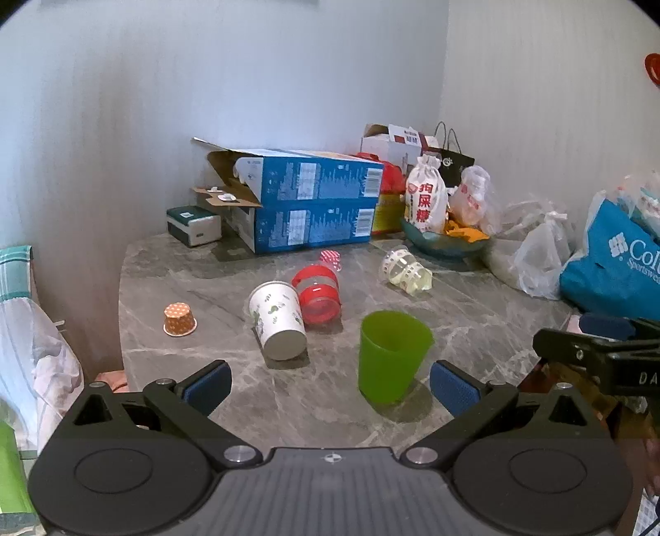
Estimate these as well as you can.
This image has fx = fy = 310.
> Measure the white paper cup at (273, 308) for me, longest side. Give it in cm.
~9.7 cm.
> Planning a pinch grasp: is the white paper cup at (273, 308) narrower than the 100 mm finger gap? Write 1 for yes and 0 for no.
1
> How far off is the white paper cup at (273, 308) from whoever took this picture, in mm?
~352 mm.
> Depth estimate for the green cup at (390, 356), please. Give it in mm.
~271 mm.
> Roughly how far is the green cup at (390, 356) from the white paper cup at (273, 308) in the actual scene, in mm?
~150 mm.
